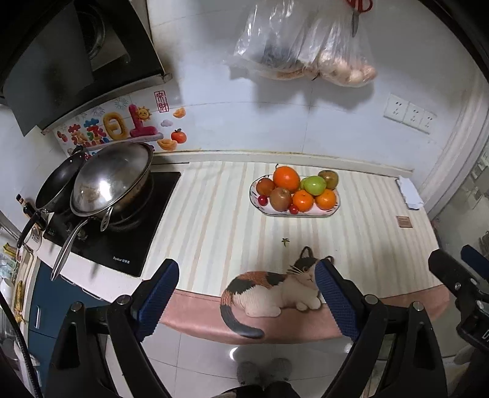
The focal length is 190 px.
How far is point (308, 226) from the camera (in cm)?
49.3
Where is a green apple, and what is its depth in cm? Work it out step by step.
Location: (315, 185)
Opposite edges: (314, 175), (314, 195)
Span in the image = 195 - 175 = 20 px
True span ≈ 5.3 cm
Depth = focal length × true span / span in the image = 190 × 5.3 / 20 = 50.4 cm
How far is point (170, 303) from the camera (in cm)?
37.8
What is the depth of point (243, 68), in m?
0.41
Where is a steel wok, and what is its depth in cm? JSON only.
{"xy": [113, 181], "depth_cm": 41.1}
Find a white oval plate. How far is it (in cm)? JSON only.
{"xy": [332, 211], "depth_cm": 49.8}
